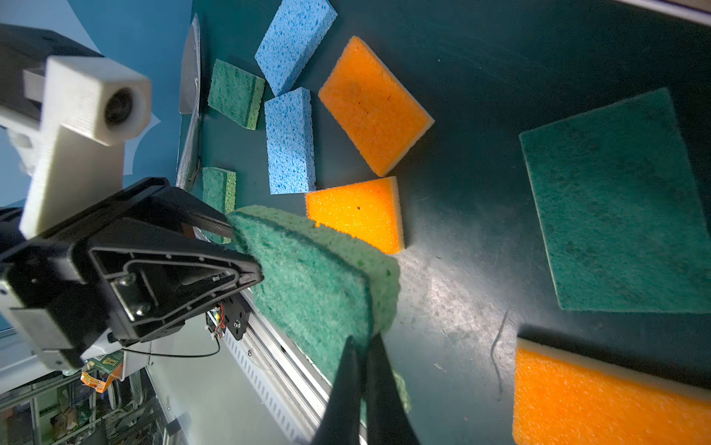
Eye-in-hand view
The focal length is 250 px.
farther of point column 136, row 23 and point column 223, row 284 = point column 136, row 23
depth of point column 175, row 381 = 26.1 inches
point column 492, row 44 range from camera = 7.8 inches
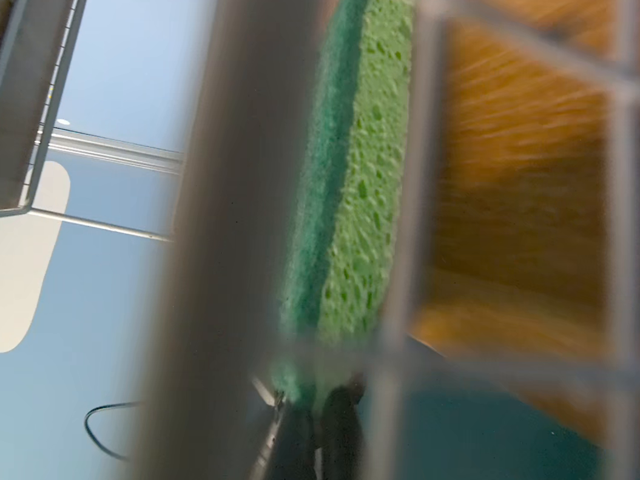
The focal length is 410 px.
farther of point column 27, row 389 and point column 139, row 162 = point column 139, row 162
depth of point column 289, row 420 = 3.2 inches
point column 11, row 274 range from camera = 27.9 inches
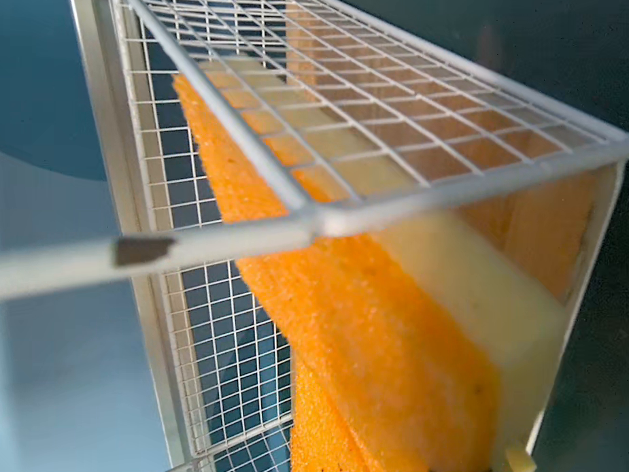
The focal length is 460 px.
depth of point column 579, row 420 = 4.9 inches
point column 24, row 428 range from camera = 15.9 inches
